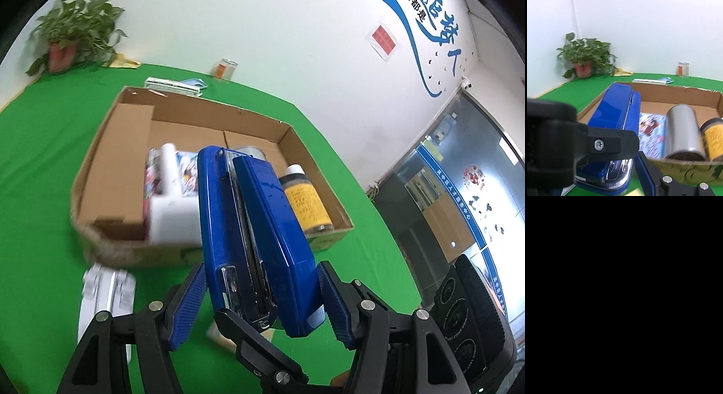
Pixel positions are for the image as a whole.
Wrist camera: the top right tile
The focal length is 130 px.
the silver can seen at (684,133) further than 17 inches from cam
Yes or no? No.
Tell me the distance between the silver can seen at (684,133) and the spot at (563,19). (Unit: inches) 47.2
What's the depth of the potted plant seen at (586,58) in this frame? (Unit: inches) 37.1
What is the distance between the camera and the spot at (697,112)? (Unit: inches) 17.4
